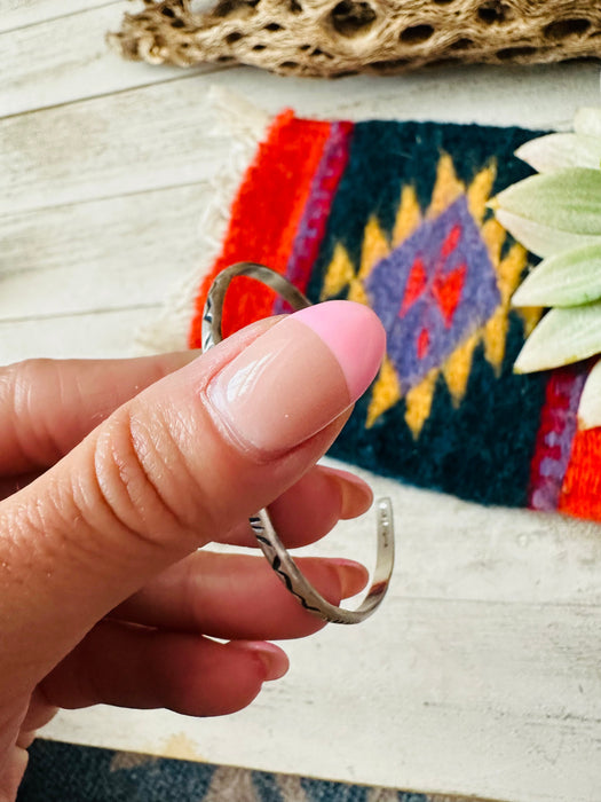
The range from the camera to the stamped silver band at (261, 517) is 165mm.
